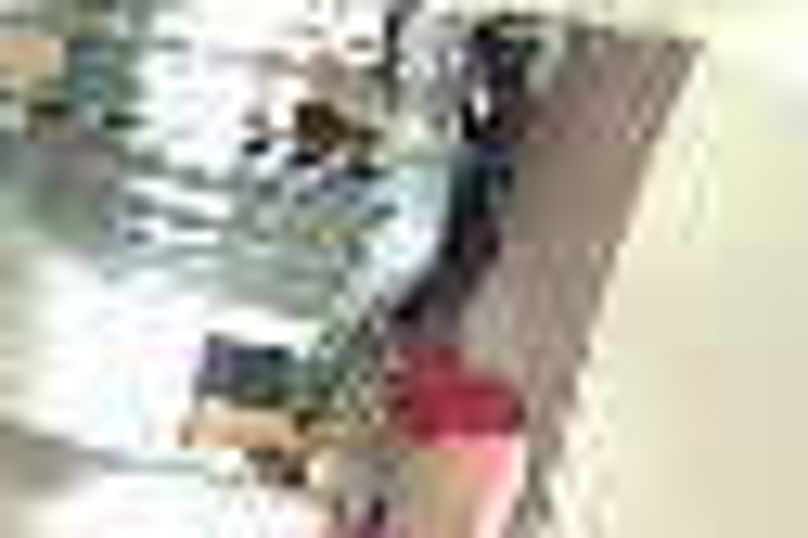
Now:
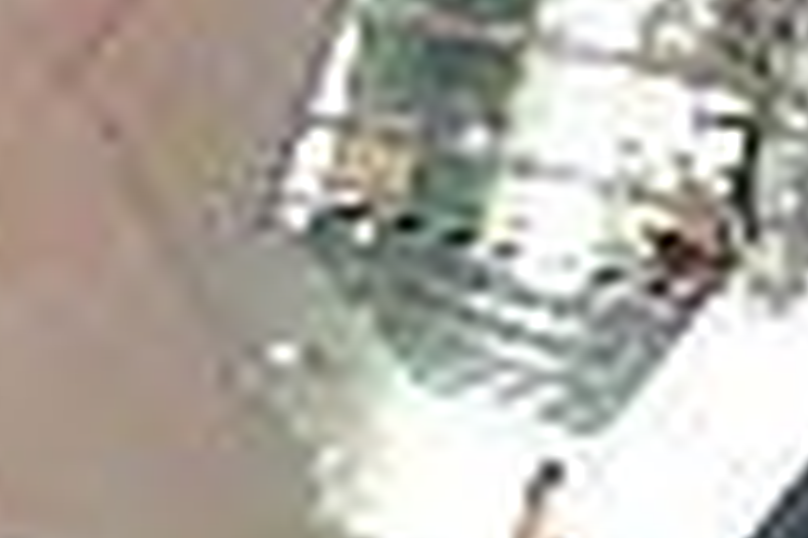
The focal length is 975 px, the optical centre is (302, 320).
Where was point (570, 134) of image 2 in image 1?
[213, 13]
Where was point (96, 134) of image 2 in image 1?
out of view
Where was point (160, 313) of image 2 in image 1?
out of view
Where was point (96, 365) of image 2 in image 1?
out of view
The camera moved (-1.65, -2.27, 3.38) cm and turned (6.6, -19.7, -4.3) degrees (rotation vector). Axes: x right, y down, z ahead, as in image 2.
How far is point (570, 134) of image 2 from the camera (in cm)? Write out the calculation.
Same point in image 1: (213, 13)
Lens distortion: too large to triangulate
Estimated depth ≈ 520.2 cm
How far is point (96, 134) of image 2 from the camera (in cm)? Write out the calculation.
Same point in image 1: out of view, so can't triangulate
Estimated depth ≈ 325.2 cm
